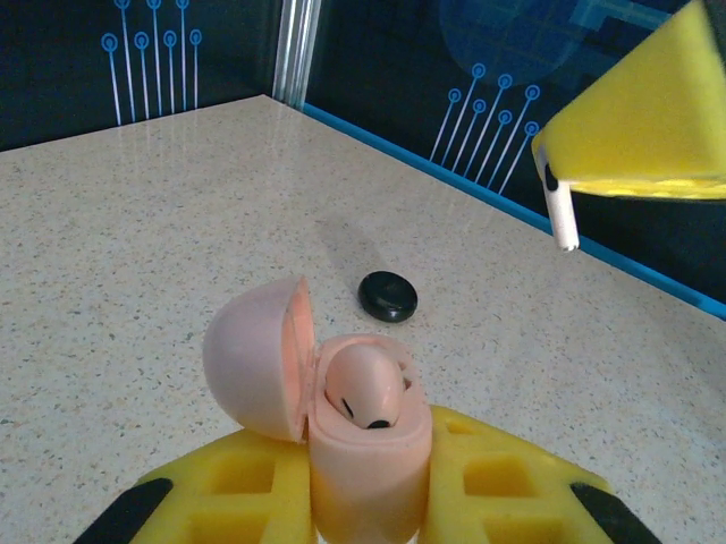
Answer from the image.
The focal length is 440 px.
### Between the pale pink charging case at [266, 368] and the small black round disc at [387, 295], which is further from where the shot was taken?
small black round disc

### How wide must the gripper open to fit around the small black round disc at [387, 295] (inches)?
1.9

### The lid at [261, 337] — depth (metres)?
0.067

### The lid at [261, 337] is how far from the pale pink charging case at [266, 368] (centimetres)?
0.5

